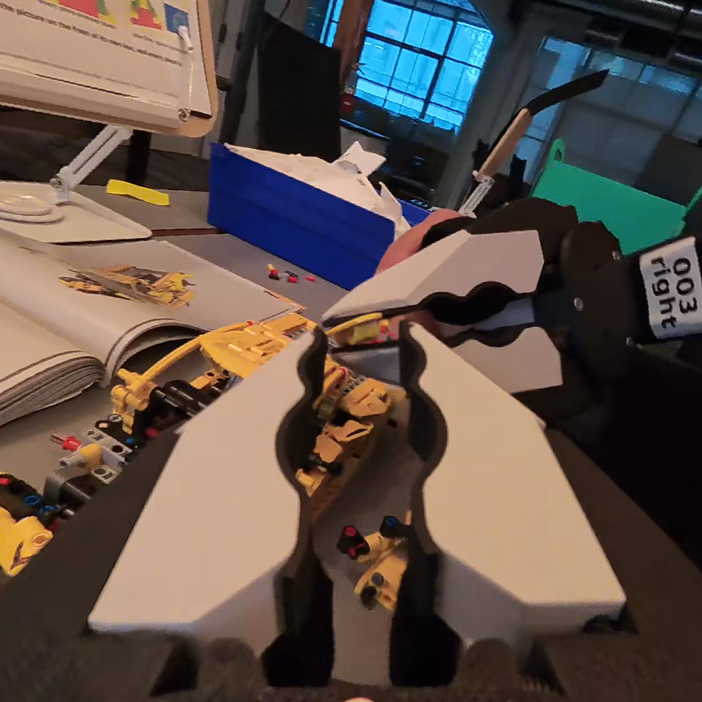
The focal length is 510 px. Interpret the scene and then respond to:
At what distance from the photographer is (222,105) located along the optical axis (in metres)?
5.041

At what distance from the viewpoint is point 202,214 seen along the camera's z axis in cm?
75.2

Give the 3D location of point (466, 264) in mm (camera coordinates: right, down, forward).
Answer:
(42, -30, 181)

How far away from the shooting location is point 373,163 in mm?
784

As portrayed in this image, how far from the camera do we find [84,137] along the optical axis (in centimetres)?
381.3

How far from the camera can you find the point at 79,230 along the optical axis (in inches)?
21.08

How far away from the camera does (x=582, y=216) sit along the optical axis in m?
1.367

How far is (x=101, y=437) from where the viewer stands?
0.787 feet

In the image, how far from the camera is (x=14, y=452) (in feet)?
0.820

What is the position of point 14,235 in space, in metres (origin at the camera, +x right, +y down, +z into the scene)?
(-0.276, -0.094, 0.437)

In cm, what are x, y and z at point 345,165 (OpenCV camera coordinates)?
(-0.7, -28.6, 80.9)

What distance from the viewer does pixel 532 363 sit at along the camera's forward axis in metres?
0.194
